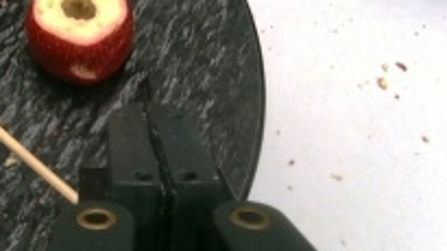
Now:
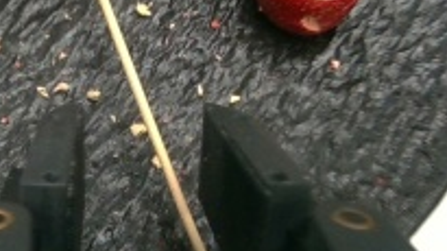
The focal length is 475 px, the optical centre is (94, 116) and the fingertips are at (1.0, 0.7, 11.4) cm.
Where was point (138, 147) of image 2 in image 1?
out of view
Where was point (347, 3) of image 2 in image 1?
[113, 46]
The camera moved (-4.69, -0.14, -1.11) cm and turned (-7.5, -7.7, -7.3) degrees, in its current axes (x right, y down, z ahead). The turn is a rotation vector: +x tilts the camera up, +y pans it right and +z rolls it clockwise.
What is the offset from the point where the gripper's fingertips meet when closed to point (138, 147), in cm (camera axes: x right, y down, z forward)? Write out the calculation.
In image 1: out of view, so can't triangulate
Depth by eye ≈ 13.4 cm
Right of the camera = (x - centre x) × depth / focal length = (138 - 94) × 13.4 / 475 = 1.2 cm
Down from the camera = (y - centre y) × depth / focal length = (147 - 116) × 13.4 / 475 = 0.9 cm
Offset = (right, down, depth) - fingertips = (1.2, 0.9, 13.4) - (1.0, 0.7, 11.4) = (0.2, 0.2, 2.0) cm
Between the fingers? no
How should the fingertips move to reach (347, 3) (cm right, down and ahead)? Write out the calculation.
In image 1: (113, 46)
Lens distortion: small
With the camera's turn undone = (113, 46) rotated by (7.5, 7.7, 7.3) degrees = (192, -13)
Disparity in x = 192 - 347 = -155 px
Pixels from centre = 192 - 94 = 98 px
Depth = (focal length × move right - pixels from centre × move ahead) / disparity = (475 × (-4.69) - 98 × (-1.11)) / (-155) = (-2227.75 - (-108.78)) / (-155) = -2118.97 / (-155) = 13.7 cm
Right of the camera = (x - centre x) × depth / focal length = (347 - 94) × 13.7 / 475 = 7.3 cm
Down from the camera = (y - centre y) × depth / focal length = (3 - 116) × 13.7 / 475 = -3.3 cm
Offset = (right, down, depth) - fingertips = (7.3, -3.3, 13.7) - (1.0, 0.7, 11.4) = (6.3, -4.0, 2.3) cm
Between the fingers? no
